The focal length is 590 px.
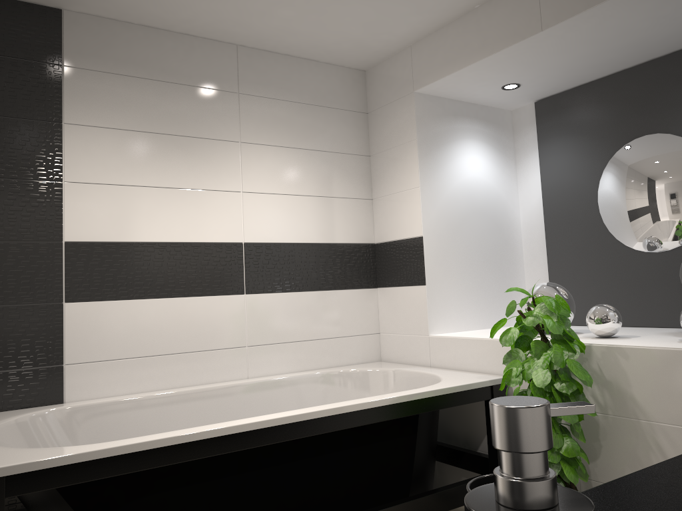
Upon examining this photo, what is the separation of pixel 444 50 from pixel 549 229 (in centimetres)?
127

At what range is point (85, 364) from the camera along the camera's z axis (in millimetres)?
2716

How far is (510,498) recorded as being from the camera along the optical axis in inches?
11.3

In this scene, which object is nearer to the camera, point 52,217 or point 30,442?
point 30,442

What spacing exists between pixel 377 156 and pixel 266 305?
1.18 metres

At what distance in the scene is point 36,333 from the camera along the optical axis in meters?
2.62

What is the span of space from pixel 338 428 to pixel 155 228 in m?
1.39

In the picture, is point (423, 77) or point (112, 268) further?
point (423, 77)

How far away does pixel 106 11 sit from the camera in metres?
2.88

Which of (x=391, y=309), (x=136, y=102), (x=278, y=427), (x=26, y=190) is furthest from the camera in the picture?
(x=391, y=309)

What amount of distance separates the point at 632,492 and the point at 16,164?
271 cm

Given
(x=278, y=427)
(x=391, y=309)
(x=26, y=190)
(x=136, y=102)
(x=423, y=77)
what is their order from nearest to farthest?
(x=278, y=427), (x=26, y=190), (x=136, y=102), (x=423, y=77), (x=391, y=309)

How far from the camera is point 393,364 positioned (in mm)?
3426

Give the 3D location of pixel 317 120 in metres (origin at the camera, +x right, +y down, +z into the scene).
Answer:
(-0.14, -0.70, 3.57)

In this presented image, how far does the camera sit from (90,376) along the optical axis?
8.93 feet

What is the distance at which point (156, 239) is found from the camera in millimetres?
2957

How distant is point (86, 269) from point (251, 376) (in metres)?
1.01

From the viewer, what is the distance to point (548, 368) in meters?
2.24

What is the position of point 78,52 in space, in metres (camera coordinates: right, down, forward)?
(-1.26, -0.89, 2.84)

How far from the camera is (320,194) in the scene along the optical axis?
3.52 metres

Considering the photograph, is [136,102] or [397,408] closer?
[397,408]

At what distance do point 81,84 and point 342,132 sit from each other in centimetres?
151

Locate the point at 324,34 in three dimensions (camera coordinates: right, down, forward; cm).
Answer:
(-9, -111, 326)
